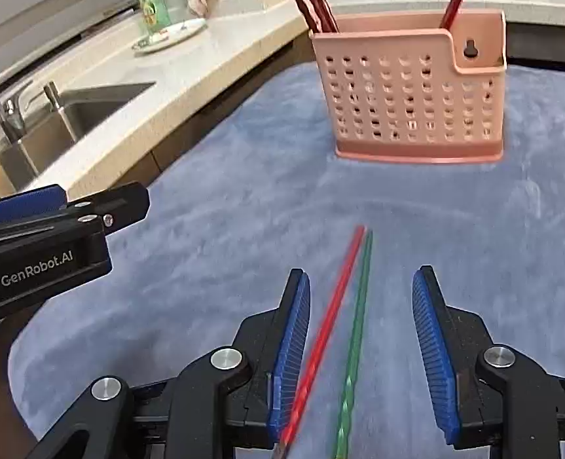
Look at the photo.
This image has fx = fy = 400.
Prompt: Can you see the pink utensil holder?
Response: yep

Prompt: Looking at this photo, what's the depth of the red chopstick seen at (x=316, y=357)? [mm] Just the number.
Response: 279

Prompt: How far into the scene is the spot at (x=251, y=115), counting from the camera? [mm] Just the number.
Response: 583

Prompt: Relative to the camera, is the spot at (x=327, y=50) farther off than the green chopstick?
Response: yep

